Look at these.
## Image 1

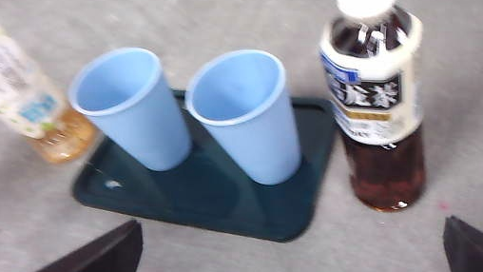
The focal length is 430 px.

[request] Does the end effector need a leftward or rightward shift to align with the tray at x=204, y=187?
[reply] The tray at x=204, y=187 lies to the gripper's left.
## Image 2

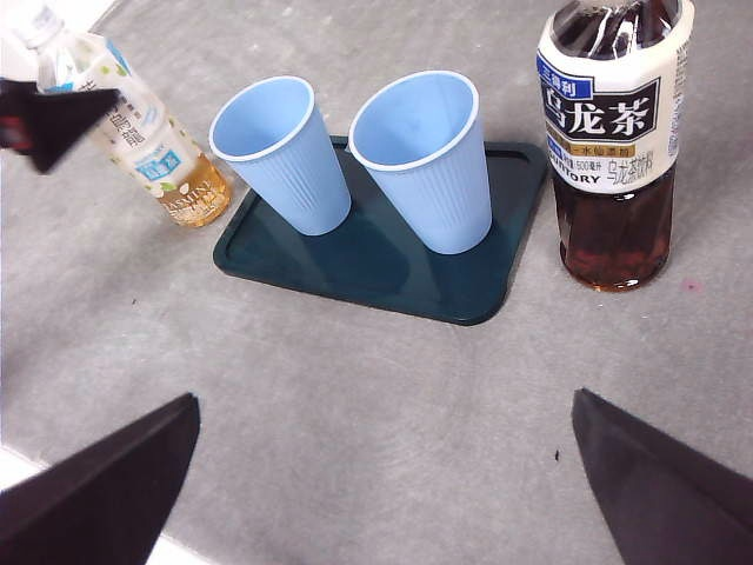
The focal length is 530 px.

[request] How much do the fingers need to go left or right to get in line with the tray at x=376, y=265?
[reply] The horizontal offset in the image from the tool tip to the tray at x=376, y=265 is 0.7 cm to the left.
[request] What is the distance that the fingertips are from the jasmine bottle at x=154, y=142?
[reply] Measured at the fingertips, my distance to the jasmine bottle at x=154, y=142 is 39.1 cm.
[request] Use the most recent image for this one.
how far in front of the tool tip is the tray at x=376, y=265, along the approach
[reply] The approach-axis offset between the TCP and the tray at x=376, y=265 is 28.4 cm.
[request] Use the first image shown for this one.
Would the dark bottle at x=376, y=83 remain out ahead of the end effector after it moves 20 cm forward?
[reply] No
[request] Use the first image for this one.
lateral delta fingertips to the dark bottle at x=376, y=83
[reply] Seen from the wrist camera, the dark bottle at x=376, y=83 is offset from the fingertips by 4.7 cm to the right.
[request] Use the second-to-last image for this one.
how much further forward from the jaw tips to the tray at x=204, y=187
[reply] Moving straight along its axis, the tool tip reaches the level of the tray at x=204, y=187 after 26.9 cm.
